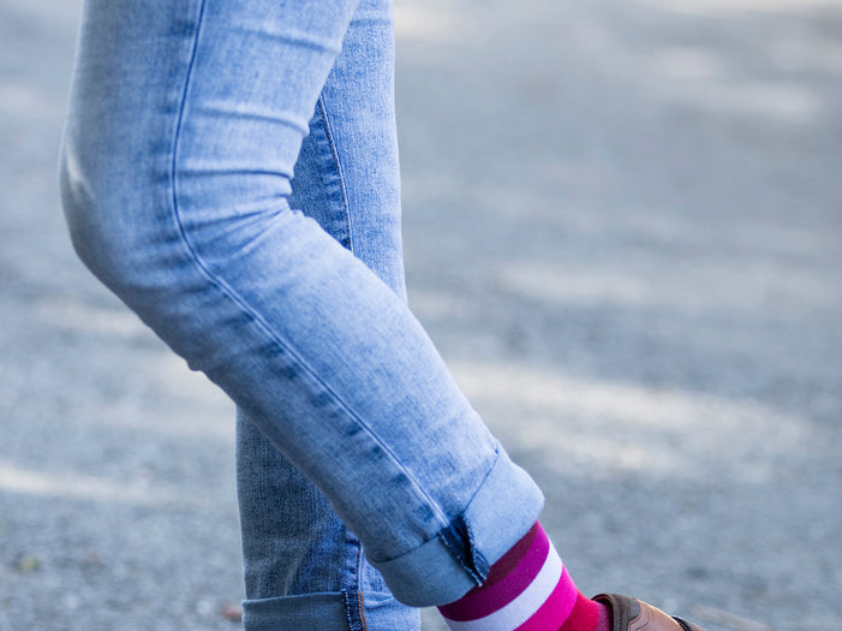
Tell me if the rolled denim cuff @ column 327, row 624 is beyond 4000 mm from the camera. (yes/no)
no
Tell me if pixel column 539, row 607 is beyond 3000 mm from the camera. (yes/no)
no
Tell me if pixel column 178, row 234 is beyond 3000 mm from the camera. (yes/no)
no
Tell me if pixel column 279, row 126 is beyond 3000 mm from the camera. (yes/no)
no
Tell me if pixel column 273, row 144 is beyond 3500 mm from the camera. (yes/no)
no
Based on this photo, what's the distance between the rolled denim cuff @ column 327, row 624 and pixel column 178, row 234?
Straight line: 13 in.
